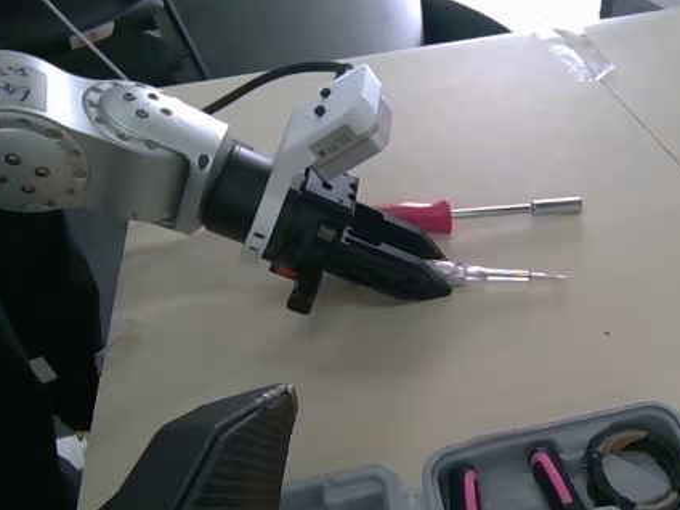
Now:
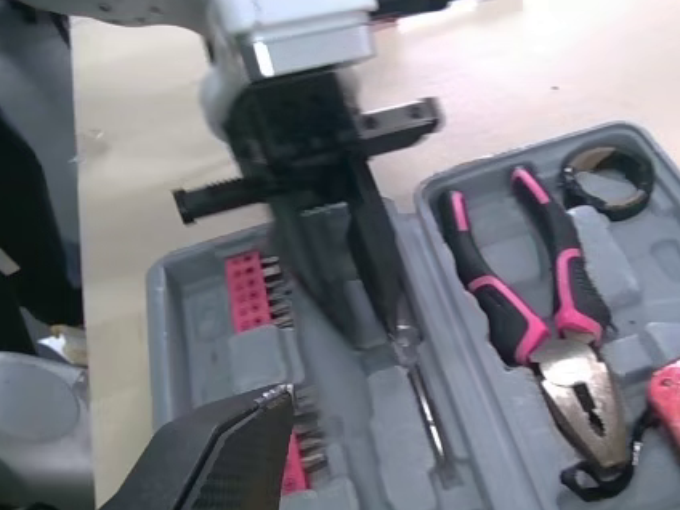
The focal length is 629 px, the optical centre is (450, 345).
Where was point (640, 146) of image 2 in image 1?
[676, 436]
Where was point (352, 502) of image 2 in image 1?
out of view
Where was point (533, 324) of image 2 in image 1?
out of view
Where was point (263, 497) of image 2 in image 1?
on the gripper
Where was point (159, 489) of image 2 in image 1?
on the gripper
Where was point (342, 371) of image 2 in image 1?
out of view
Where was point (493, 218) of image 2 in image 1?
[508, 505]
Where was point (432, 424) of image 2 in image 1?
out of view
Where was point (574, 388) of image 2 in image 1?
out of view
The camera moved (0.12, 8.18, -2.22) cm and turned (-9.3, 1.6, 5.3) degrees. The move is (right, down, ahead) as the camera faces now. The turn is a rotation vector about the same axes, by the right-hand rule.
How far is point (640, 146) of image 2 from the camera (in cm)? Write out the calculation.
In image 1: (676, 436)
Lens distortion: small
Corrected for the turn = (676, 436) rotated by (9.3, -1.6, -5.3) degrees = (657, 313)
Disparity in y = 313 - 146 = 167 px
Pixels from centre = 313 - 345 = -32 px
Depth = (focal length * move down - pixels from centre * move ahead) / disparity = (629 * 8.18 - (-32) * (-2.22)) / 167 = (5145.22 - 71.04) / 167 = 5074.18 / 167 = 30.4 cm
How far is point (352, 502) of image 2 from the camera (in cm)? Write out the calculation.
In image 1: out of view, so can't triangulate
Depth ≈ 22.0 cm
